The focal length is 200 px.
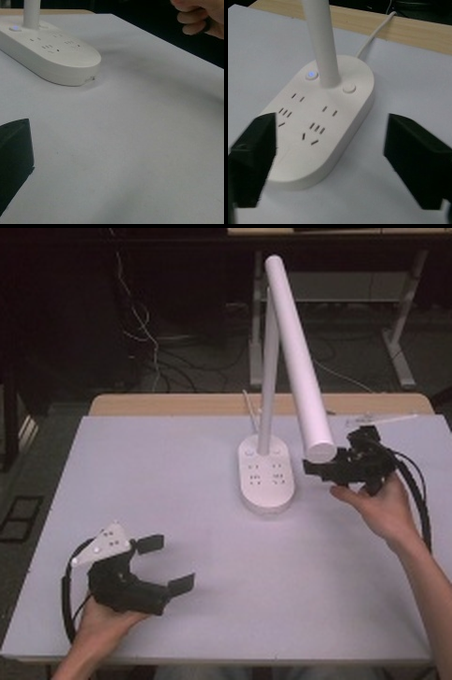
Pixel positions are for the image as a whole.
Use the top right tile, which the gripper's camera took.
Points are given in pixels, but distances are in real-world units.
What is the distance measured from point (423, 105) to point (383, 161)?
84 millimetres

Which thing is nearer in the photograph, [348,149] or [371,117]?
[348,149]

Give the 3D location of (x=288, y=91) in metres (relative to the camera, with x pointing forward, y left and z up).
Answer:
(0.239, 0.063, 0.024)

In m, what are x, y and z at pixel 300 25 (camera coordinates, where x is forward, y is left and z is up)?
(0.374, 0.075, 0.162)

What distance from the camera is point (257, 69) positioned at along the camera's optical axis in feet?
1.040

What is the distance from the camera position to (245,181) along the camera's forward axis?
68mm

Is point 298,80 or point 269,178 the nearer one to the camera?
point 269,178

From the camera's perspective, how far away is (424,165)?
7.8 centimetres

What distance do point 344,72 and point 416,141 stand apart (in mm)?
177

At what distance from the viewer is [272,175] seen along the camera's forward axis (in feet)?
0.591

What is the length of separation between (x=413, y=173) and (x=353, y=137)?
14.5cm

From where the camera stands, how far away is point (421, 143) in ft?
0.259

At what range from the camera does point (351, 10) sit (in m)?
0.407

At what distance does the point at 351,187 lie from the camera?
19.7 cm

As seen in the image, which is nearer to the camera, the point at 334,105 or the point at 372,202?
the point at 372,202

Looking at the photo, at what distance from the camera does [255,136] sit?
0.245 ft

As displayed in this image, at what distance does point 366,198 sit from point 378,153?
1.83 inches
